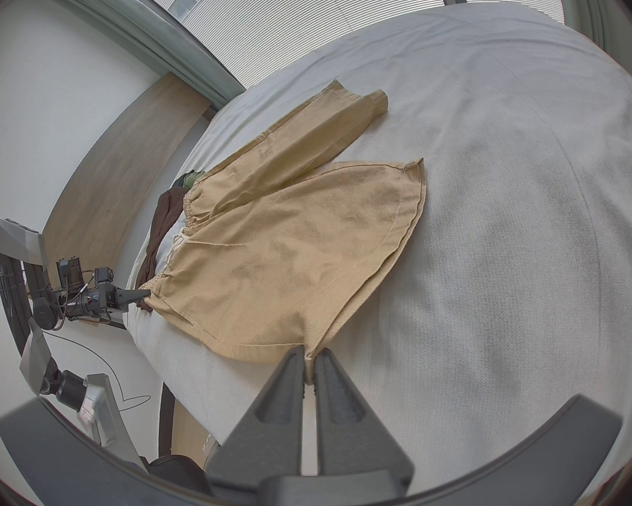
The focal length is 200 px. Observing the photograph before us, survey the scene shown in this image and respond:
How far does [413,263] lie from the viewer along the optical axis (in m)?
0.162

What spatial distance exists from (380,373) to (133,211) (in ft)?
3.742

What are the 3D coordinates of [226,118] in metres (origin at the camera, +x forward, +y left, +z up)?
(0.825, 0.460, 0.696)

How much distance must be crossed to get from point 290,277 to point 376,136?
220mm

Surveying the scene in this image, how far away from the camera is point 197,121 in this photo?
1000 mm

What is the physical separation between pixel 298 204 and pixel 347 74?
0.403 meters

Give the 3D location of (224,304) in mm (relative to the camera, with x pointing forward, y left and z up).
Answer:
(244, 122, -70)

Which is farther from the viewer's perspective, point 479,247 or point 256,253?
point 256,253

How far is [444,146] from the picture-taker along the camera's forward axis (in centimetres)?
17.8

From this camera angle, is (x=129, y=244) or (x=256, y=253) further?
(x=129, y=244)

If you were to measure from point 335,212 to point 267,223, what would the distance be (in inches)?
3.97

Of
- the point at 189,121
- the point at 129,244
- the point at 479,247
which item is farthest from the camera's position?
the point at 189,121

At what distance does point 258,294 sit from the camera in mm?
224

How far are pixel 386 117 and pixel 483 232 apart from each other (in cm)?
21.1

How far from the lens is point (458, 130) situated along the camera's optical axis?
0.568 ft

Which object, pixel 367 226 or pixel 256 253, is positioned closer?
pixel 367 226

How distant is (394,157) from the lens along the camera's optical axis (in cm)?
21.2

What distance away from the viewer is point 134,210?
2.349ft

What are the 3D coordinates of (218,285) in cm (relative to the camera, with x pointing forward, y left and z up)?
(26.5, 14.2, -4.8)

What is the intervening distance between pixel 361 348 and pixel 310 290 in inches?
2.73

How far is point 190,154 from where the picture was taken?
87.9 cm

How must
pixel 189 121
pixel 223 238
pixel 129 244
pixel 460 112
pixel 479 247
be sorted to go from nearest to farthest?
1. pixel 479 247
2. pixel 460 112
3. pixel 223 238
4. pixel 129 244
5. pixel 189 121

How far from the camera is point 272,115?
0.478 m
